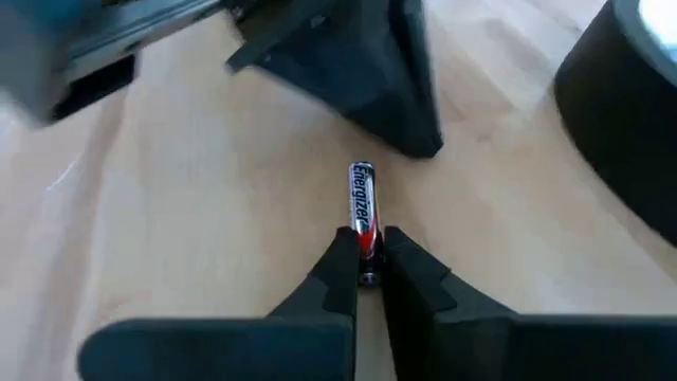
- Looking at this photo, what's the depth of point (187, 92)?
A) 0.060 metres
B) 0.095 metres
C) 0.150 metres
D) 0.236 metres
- C
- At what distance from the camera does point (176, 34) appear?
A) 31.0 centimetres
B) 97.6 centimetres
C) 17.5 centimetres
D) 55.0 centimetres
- C
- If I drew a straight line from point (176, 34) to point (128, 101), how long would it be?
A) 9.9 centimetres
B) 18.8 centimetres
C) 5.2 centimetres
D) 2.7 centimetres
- C
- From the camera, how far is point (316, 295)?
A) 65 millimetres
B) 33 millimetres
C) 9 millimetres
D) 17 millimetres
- A
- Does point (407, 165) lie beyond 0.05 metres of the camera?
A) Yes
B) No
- A
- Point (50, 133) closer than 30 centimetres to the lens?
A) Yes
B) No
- A
